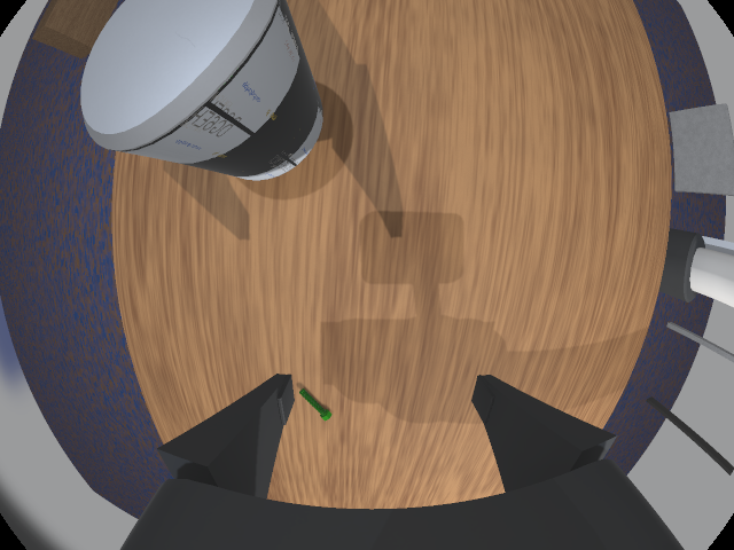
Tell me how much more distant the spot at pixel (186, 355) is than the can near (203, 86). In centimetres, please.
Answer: Looks like 13.2 cm.
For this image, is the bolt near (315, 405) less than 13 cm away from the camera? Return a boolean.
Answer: false
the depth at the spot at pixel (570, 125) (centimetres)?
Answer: Around 14.4 cm.
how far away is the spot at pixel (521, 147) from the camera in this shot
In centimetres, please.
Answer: Approximately 14.9 cm.
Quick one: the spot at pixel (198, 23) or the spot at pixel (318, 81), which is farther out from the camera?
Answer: The spot at pixel (318, 81) is the more distant one.
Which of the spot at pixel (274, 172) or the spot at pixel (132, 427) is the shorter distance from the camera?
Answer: The spot at pixel (274, 172) is nearer the lens.
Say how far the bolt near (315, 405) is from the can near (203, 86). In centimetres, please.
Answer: That's roughly 19.4 cm.
